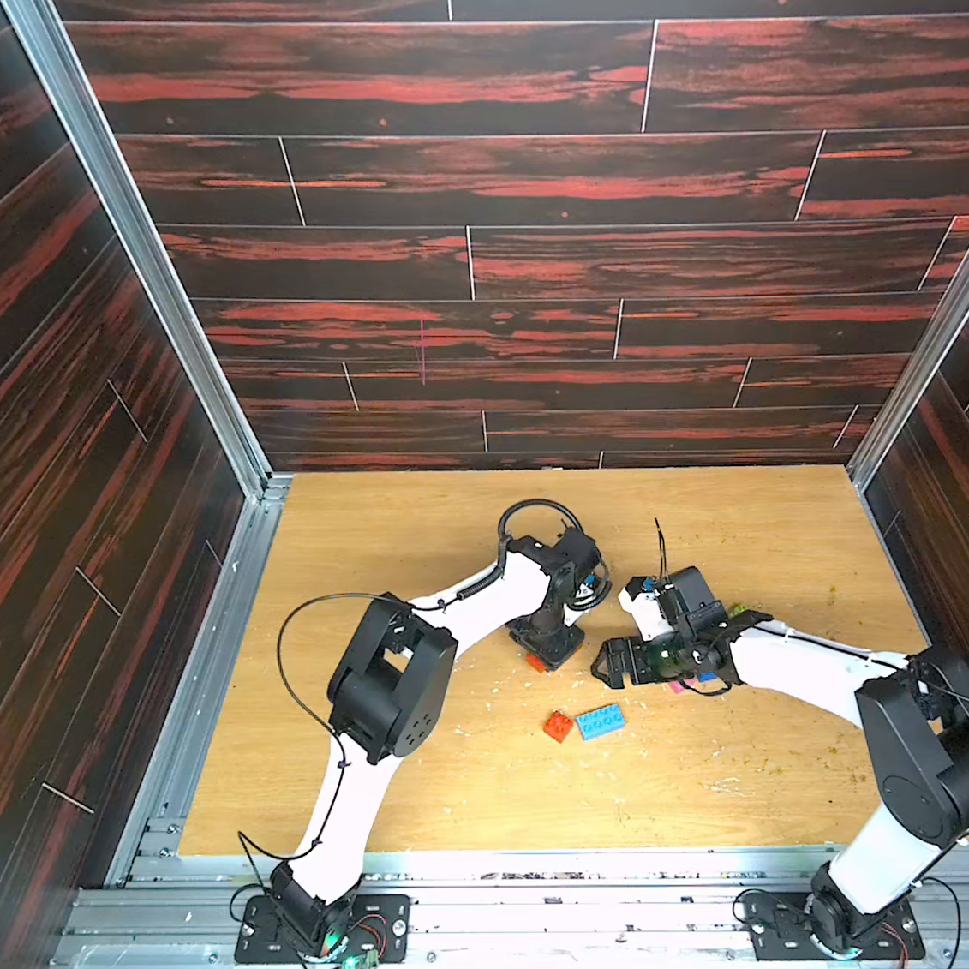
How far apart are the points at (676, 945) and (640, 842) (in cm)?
11.8
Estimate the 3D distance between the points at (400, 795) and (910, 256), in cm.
105.6
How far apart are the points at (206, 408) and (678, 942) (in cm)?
107.1
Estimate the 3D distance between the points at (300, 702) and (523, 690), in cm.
44.2
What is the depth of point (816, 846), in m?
0.82
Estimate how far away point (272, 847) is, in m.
0.66
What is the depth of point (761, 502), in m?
1.20
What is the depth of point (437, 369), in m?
1.06
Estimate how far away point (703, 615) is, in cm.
75.1
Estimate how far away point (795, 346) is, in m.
1.03
